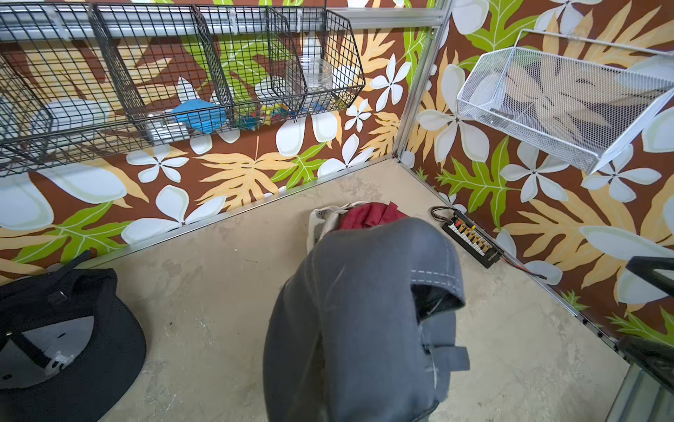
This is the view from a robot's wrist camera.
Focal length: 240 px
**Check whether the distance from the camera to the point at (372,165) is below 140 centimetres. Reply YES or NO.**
YES

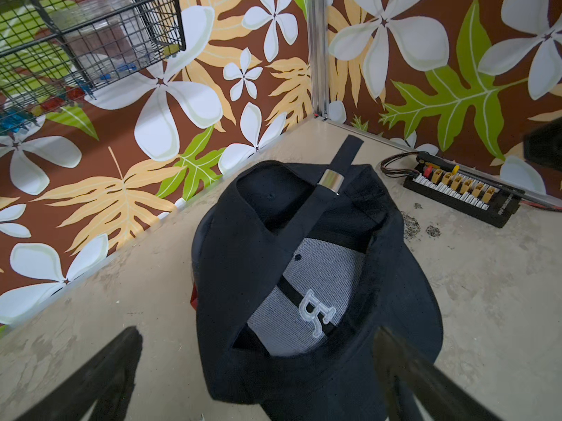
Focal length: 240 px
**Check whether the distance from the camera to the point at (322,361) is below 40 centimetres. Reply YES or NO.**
YES

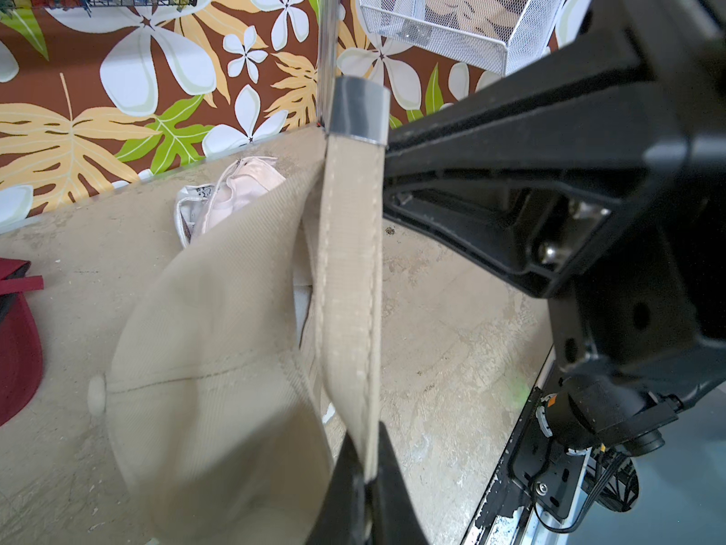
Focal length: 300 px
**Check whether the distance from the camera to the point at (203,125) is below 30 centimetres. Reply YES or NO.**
NO

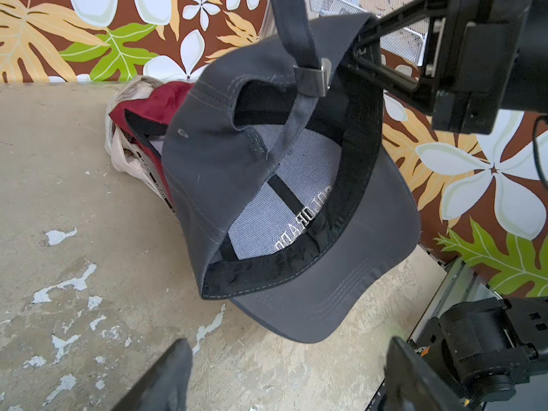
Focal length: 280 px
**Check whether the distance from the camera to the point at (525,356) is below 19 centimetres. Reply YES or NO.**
NO

